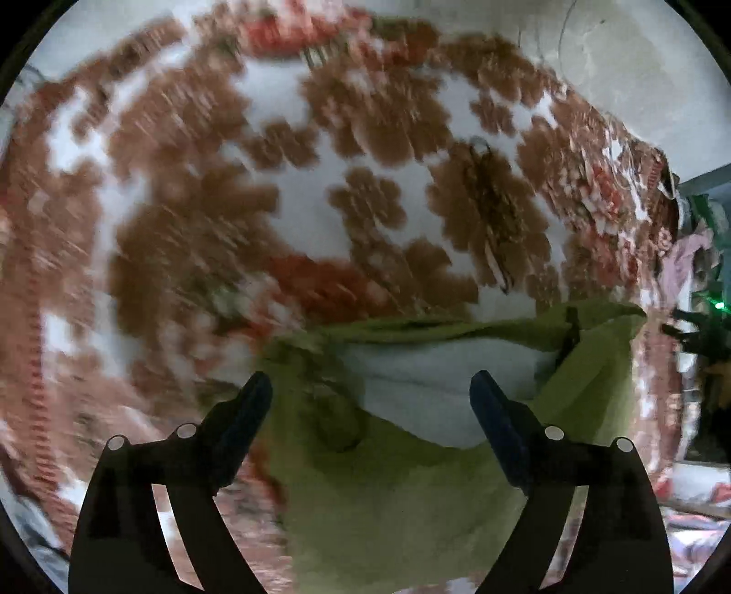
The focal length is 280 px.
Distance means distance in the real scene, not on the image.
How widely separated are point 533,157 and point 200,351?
0.53 meters

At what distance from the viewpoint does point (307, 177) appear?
0.27 m

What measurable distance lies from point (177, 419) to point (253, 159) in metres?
0.27

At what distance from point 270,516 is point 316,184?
35.4 cm

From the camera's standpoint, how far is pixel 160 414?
201mm

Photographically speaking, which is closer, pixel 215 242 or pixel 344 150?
pixel 215 242

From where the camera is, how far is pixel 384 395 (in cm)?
24.8

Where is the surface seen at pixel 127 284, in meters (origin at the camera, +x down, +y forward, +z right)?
(-0.017, 0.203, -0.239)

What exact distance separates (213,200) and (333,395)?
0.22 meters

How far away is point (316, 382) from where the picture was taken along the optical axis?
0.24m

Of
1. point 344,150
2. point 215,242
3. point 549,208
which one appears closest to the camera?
point 215,242

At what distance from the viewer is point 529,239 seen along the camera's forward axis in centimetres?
34.4

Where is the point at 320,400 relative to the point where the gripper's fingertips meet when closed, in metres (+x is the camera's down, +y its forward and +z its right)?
(0.054, 0.110, -0.043)

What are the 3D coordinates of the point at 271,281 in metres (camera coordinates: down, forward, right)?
(-0.018, 0.248, -0.089)

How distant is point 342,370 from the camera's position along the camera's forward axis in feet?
0.81

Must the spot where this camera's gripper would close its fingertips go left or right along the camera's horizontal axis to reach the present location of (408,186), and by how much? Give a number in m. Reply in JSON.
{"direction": "right", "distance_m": 0.045}

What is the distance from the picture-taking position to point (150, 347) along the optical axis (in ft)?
0.68

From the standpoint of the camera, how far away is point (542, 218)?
14.05 inches

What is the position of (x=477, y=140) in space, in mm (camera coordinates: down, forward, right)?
(-230, 333, 155)

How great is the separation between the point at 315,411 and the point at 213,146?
291 mm

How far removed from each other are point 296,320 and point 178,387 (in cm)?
13.4

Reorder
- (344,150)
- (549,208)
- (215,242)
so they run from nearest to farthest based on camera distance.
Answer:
(215,242) → (344,150) → (549,208)

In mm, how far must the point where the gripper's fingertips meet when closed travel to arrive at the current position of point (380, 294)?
149

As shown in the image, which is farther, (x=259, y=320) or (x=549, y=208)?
(x=549, y=208)

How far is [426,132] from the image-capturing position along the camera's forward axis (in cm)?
31.0

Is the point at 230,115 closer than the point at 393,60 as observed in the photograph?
Yes

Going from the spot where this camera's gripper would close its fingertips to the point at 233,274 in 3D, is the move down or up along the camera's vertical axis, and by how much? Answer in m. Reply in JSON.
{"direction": "up", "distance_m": 0.059}
